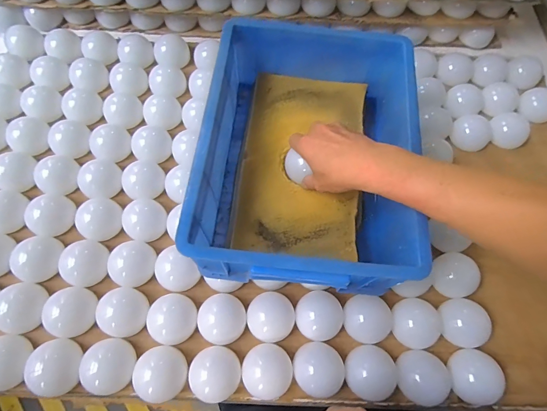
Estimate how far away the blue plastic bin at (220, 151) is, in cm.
45.4
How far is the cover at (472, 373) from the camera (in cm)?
43.8
